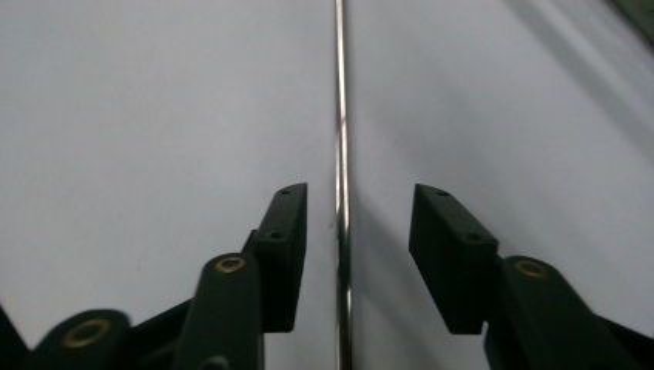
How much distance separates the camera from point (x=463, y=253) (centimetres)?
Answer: Estimated at 6.9 centimetres.
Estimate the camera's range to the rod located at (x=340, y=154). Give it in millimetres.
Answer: Roughly 131 millimetres.
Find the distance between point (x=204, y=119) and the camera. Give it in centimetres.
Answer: Somewhere near 13.5 centimetres.
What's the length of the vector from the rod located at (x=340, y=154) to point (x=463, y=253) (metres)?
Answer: Straight line: 0.070 metres.
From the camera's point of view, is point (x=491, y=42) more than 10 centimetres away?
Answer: yes
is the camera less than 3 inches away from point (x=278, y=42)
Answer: no
